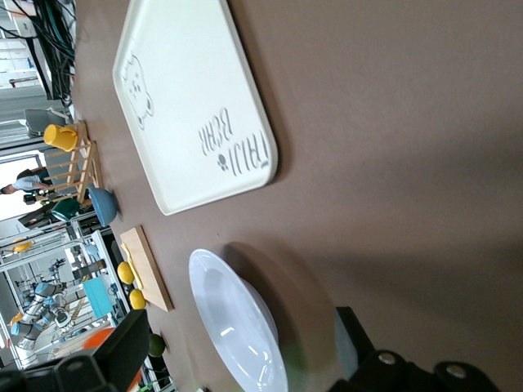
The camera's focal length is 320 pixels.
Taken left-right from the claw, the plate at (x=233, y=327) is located three centimetres left.
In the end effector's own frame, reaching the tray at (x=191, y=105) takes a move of seven centimetres left, fourteen centimetres up and twenty-two centimetres forward.
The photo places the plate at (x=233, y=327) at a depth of forty-seven centimetres.
